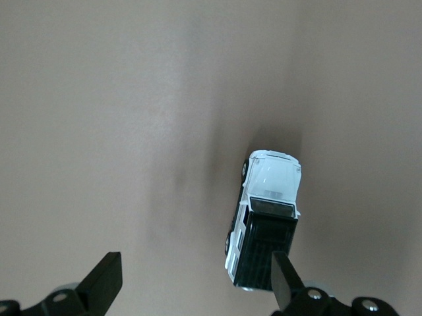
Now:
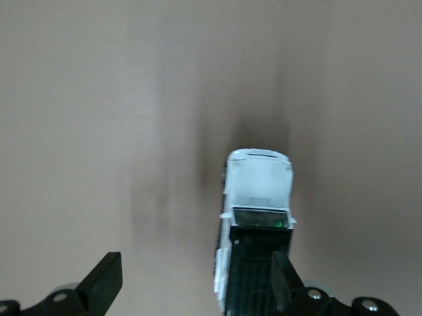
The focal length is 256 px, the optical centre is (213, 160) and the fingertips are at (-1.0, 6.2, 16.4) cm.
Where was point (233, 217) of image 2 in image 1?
[249, 204]
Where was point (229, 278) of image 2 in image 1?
[240, 254]
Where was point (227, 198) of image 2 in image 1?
[246, 189]
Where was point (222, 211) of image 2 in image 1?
[240, 200]
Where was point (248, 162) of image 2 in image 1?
[266, 161]
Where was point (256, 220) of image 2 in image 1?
[268, 209]
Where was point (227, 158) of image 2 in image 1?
[249, 157]
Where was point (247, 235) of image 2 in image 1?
[259, 220]
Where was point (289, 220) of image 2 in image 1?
[295, 212]
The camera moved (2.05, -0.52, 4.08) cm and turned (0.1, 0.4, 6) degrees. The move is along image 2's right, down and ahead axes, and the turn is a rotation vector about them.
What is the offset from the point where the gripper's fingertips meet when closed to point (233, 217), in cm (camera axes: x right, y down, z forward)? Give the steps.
In image 1: (249, 204)
Lens distortion: small
With the camera's turn undone = (249, 204) rotated by (-0.1, -0.4, -6) degrees = (252, 201)
Parallax in x = 252 - 233 = 19 px
Pixels from centre = 252 - 213 = 39 px
Depth = (focal length · move right - pixels from centre · move ahead) / parallax = (256 · 2.05 - 39 · 4.08) / 19 = (524.8 - 159.12) / 19 = 365.68 / 19 = 19.2 cm
Right of the camera = (x - centre x) · depth / focal length = (233 - 213) · 19.2 / 256 = 1.5 cm
Down from the camera = (y - centre y) · depth / focal length = (217 - 160) · 19.2 / 256 = 4.3 cm
Offset = (right, down, depth) - fingertips = (1.5, 4.3, 19.2) - (-1.0, 6.2, 16.4) = (2.5, -1.9, 2.8) cm
Between the fingers? no
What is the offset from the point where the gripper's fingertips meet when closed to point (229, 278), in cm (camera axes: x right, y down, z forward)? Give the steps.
In image 1: (240, 254)
Lens distortion: small
With the camera's turn undone = (240, 254) rotated by (-0.1, -0.4, -6) degrees = (248, 251)
Parallax in y = 251 - 278 = -27 px
Pixels from centre = 251 - 160 = 91 px
Depth = (focal length · move down - pixels from centre · move ahead) / parallax = (256 · (-0.52) - 91 · 4.08) / (-27) = (-133.12 - 371.28) / (-27) = -504.4 / (-27) = 18.7 cm
Right of the camera = (x - centre x) · depth / focal length = (229 - 213) · 18.7 / 256 = 1.2 cm
Down from the camera = (y - centre y) · depth / focal length = (278 - 160) · 18.7 / 256 = 8.6 cm
Offset = (right, down, depth) - fingertips = (1.2, 8.6, 18.7) - (-1.0, 6.2, 16.4) = (2.2, 2.4, 2.3) cm
Between the fingers? no
